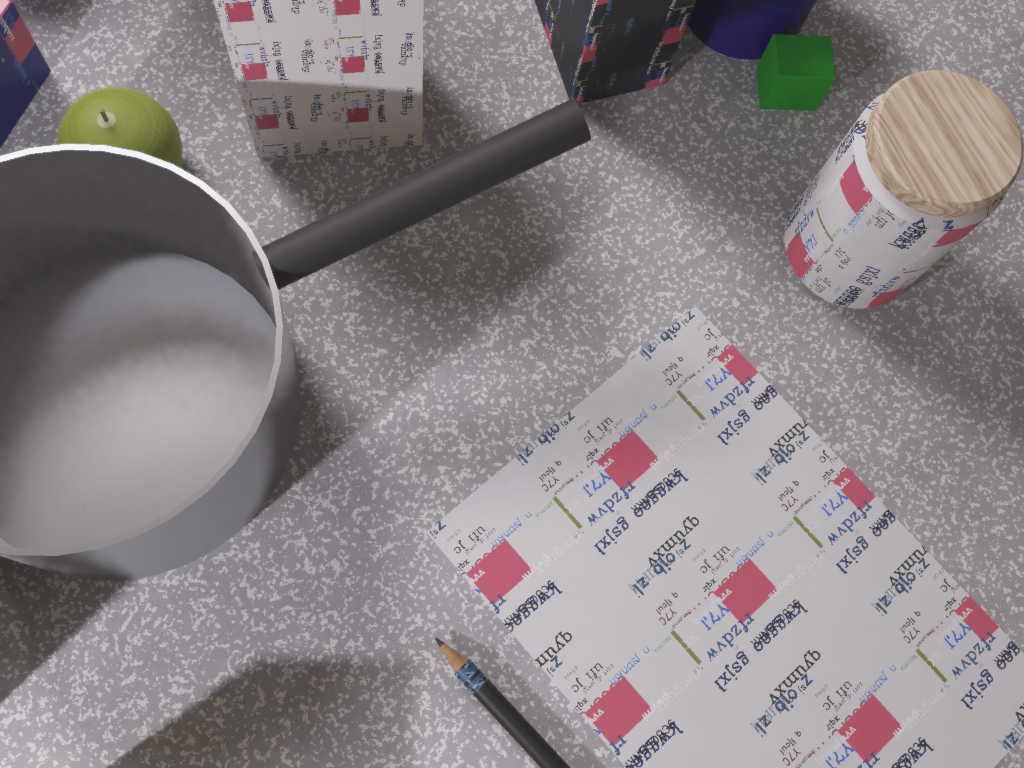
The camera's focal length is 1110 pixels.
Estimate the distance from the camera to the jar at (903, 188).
~21.5 inches
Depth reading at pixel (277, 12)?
~21.2 inches
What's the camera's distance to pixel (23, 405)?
~24.1 inches
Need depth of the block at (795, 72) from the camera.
~26.6 inches
